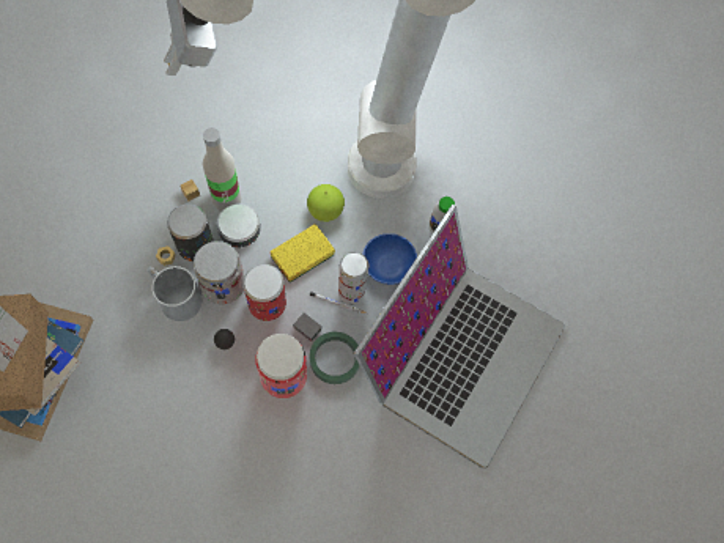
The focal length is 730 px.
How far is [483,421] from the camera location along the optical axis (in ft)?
4.39

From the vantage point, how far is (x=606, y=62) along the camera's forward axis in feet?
5.58

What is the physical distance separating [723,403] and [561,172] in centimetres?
55.6

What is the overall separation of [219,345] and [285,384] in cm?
17.3

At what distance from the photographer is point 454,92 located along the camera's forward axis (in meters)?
1.65

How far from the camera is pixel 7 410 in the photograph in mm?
1246

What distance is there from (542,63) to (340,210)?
615mm

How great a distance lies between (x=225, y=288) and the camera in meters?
1.34

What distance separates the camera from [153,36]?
1665 mm

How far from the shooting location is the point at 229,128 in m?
1.58

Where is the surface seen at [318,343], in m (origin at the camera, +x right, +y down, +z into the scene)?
(-0.082, 0.136, 1.367)

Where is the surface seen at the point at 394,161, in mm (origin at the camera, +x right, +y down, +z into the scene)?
(61, -212, 1415)

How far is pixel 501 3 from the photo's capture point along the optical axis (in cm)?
175.4

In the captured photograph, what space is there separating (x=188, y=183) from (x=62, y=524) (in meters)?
0.68

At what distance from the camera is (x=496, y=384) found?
136.6 centimetres

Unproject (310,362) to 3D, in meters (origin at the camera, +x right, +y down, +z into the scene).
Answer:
(-0.095, 0.169, 1.352)
